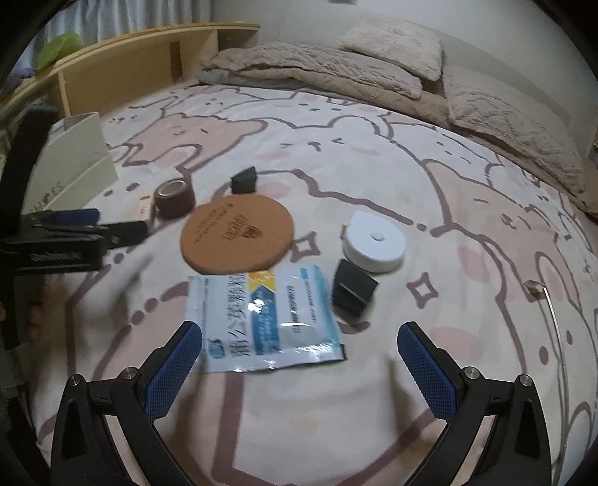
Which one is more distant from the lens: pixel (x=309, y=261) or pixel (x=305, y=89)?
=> Pixel (x=305, y=89)
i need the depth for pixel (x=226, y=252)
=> 6.5 inches
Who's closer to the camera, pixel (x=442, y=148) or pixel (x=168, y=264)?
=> Pixel (x=168, y=264)
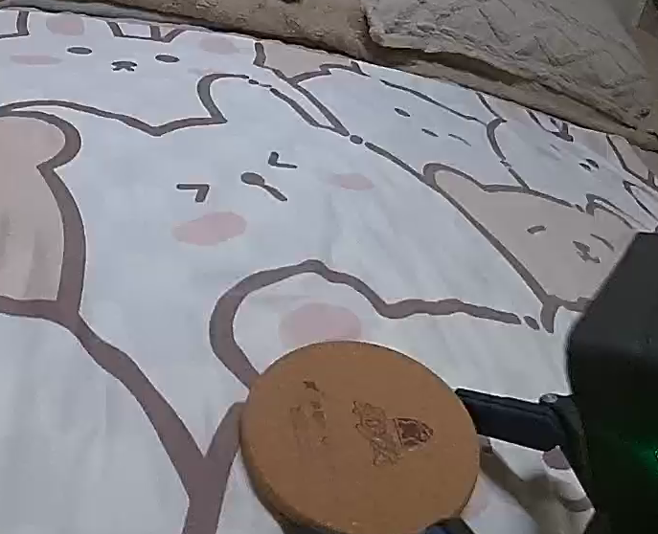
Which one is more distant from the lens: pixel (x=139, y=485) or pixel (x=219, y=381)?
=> Pixel (x=219, y=381)
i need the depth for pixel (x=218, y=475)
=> 7.8 inches
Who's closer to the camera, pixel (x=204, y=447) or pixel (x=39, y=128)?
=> Pixel (x=204, y=447)
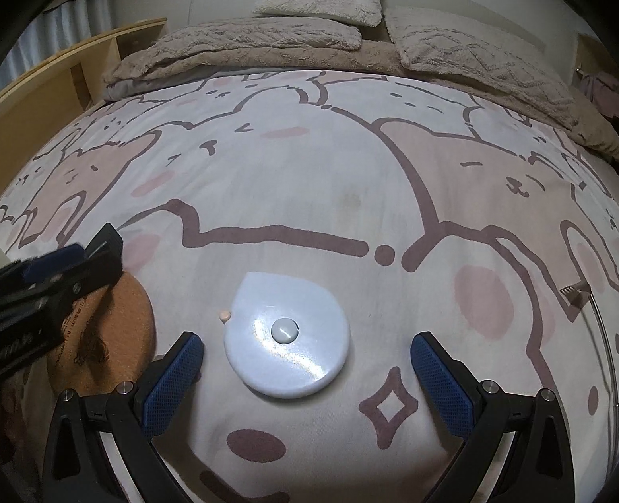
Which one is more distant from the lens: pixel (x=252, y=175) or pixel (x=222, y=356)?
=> Pixel (x=252, y=175)
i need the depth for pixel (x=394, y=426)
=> 2.9 inches
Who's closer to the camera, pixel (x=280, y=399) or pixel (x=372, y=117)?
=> Pixel (x=280, y=399)
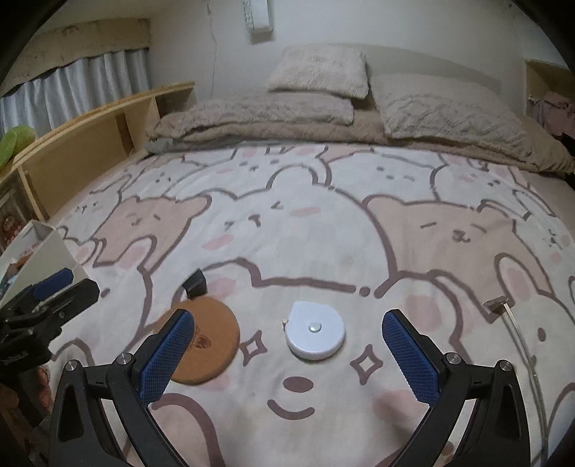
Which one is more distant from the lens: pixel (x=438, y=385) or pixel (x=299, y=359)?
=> Pixel (x=299, y=359)
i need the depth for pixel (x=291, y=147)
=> 23.5 inches
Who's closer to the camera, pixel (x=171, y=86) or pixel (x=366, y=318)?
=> Pixel (x=366, y=318)
